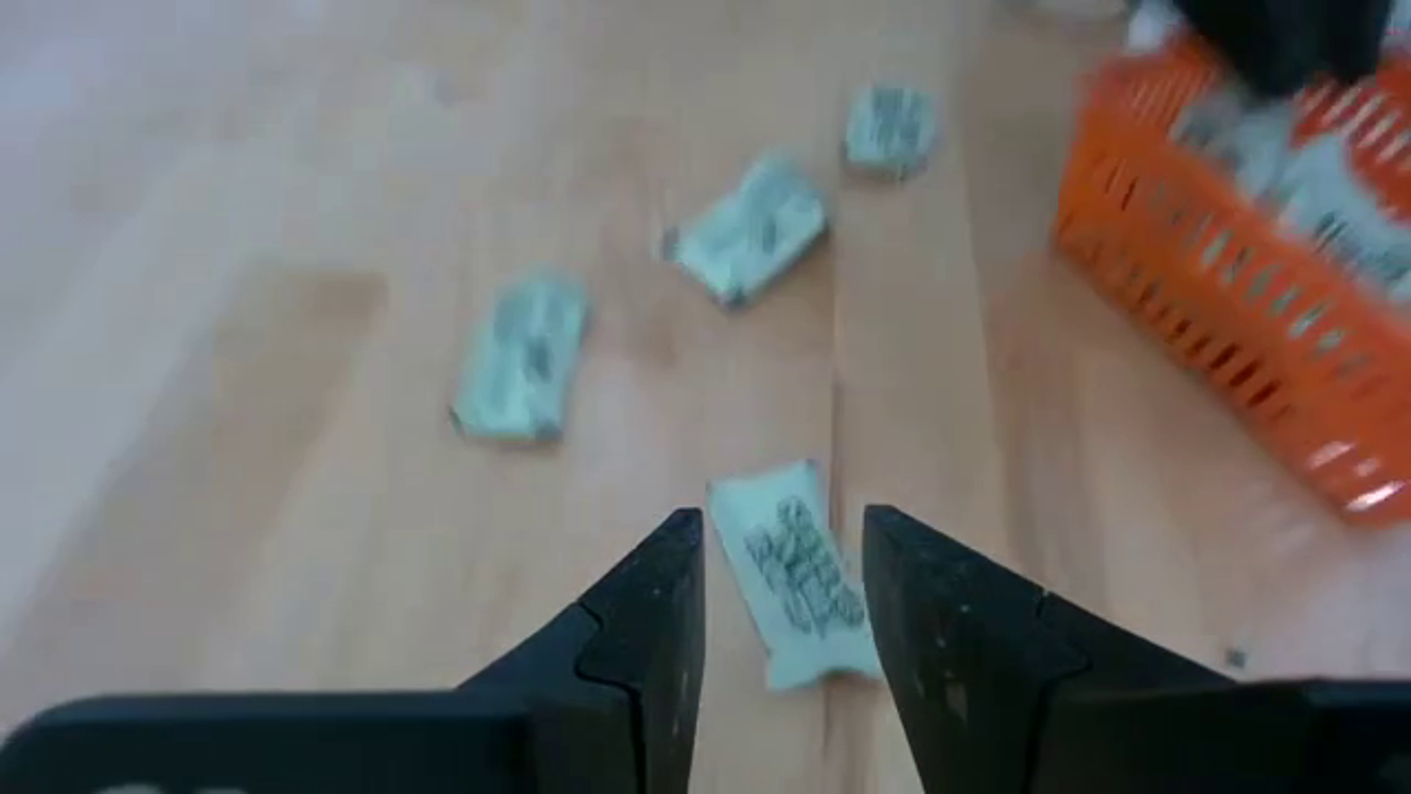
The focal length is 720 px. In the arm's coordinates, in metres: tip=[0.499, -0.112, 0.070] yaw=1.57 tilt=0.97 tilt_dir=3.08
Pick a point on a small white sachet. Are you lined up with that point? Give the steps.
Small white sachet: at (805, 603)
Spot straight below the gripper: (729, 659)
Offset right in the picture ≈ 0.018 m
Offset up in the picture ≈ 0.012 m
Picture right, in the arm's axes = (cos(yaw), sin(yaw)) = (cos(1.57), sin(1.57)) = (0.001, 1.000)
Picture up, in the arm's axes = (-sin(yaw), cos(yaw)) = (-1.000, 0.001)
Move = offset right × picture right + offset up × picture up = 0.018 × (0.001, 1.000) + 0.012 × (-1.000, 0.001) = (-0.012, 0.018) m
Target = tip + move = (0.499, -0.112) + (-0.012, 0.018) = (0.487, -0.094) m
Distance to move = √((-0.012)² + 0.018²) = 0.022 m
Lined up (within 0.02 m)? 0.022 ≥ 0.02, so no
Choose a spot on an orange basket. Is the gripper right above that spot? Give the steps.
Orange basket: at (1251, 307)
Spot straight below the gripper: (729, 659)
Offset right in the picture ≈ 0.136 m
Offset up in the picture ≈ 0.081 m
Picture right, in the arm's axes = (cos(yaw), sin(yaw)) = (cos(1.57), sin(1.57)) = (0.001, 1.000)
Picture up, in the arm's axes = (-sin(yaw), cos(yaw)) = (-1.000, 0.001)
Move = offset right × picture right + offset up × picture up = 0.136 × (0.001, 1.000) + 0.081 × (-1.000, 0.001) = (-0.081, 0.136) m
Target = tip + move = (0.499, -0.112) + (-0.081, 0.136) = (0.418, 0.024) m
Distance to move = √((-0.081)² + 0.136²) = 0.158 m
Lined up (within 0.02 m)? 0.158 ≥ 0.02, so no
